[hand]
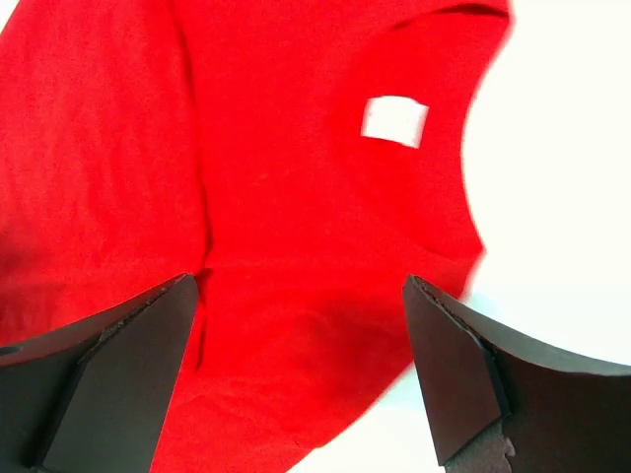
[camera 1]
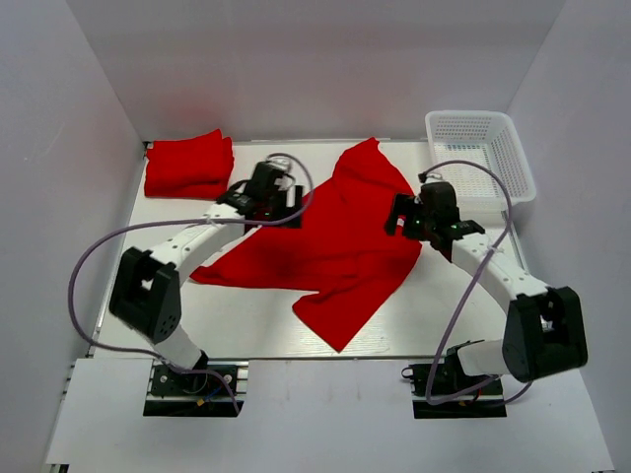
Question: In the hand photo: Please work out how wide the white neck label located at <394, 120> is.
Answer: 36 mm.

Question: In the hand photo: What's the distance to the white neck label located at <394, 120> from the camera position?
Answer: 231 mm.

